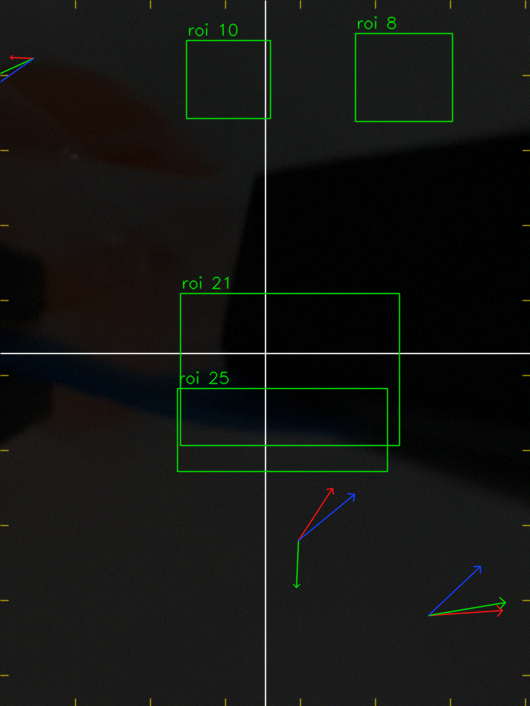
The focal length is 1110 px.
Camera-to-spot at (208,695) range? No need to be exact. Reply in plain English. 21 cm or so.
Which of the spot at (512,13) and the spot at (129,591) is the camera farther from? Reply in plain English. That would be the spot at (512,13).
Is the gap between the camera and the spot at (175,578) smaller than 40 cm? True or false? true
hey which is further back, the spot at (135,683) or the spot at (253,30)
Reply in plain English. the spot at (253,30)
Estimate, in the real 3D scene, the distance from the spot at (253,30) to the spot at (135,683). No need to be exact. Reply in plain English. Roughly 18 cm in a straight line.
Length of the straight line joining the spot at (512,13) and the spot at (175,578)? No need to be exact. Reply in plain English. My estimate is 22 cm.
